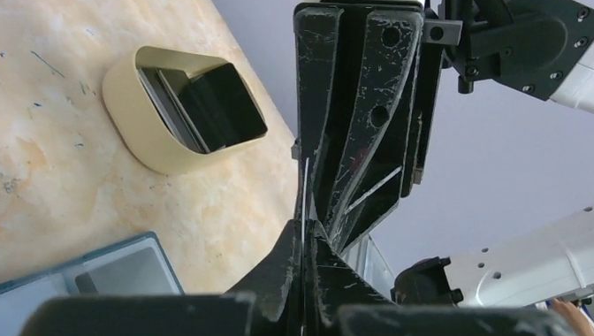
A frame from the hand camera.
The depth of pixel 56,82 is 266 mm.
The z-distance from the camera to pixel 20,305 is 174 mm.
The distance from the camera to pixel 468,146 is 657 mm.
By my estimate, pixel 412,179 is 210 mm from the camera.
